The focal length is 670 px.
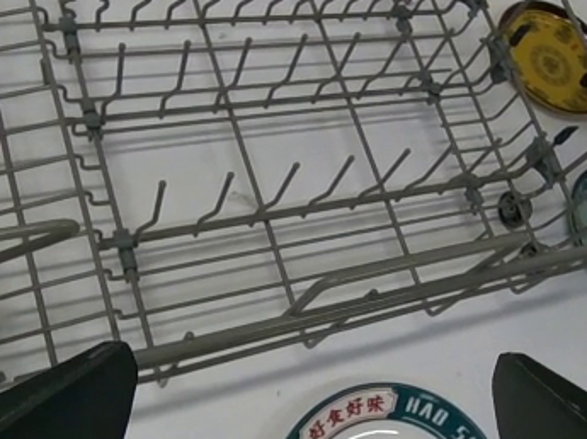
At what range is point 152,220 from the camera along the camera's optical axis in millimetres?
469

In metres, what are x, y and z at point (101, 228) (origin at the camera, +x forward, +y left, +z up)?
(0.497, 0.139, -0.008)

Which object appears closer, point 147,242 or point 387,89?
point 147,242

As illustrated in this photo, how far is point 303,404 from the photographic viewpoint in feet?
1.634

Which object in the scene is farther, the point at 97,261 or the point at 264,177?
the point at 264,177

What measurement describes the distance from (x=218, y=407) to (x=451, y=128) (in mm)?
347

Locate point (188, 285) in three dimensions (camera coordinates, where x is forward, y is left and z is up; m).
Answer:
(0.503, 0.078, -0.050)

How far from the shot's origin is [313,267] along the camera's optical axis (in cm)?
54.2

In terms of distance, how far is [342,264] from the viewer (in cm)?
55.1

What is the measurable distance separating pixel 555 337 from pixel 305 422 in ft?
0.861

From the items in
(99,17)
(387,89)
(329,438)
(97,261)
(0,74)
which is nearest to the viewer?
(97,261)

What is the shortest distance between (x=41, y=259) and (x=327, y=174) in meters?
0.241

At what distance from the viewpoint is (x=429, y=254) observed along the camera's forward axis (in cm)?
55.9

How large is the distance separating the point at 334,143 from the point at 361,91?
6.0 cm

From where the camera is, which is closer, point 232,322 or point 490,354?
point 232,322

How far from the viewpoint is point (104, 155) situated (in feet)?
1.736

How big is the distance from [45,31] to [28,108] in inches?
2.78

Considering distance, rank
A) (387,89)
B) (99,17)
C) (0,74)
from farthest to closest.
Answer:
(387,89) > (99,17) > (0,74)

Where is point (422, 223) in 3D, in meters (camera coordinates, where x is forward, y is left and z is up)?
(0.589, -0.115, -0.004)

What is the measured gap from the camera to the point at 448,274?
0.581 metres

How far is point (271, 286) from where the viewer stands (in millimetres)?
517

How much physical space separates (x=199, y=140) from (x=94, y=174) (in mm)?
91

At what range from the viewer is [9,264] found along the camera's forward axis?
0.467 metres
